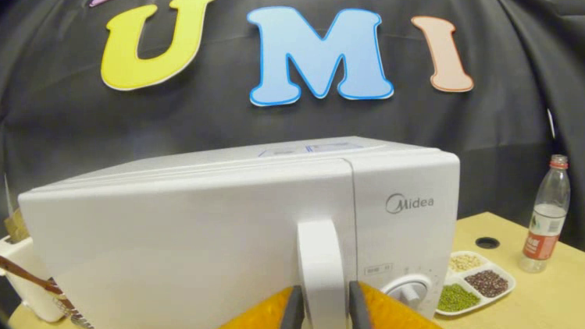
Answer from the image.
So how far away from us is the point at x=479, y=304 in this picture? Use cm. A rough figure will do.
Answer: Around 23 cm.
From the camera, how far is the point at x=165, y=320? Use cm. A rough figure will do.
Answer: Around 15 cm.
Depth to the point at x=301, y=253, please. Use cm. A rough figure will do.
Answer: Close to 12 cm.
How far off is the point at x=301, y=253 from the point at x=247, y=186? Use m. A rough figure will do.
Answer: Close to 0.05 m.
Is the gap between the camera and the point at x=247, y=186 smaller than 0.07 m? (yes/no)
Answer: No.
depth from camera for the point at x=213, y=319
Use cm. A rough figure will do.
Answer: 15 cm from the camera.
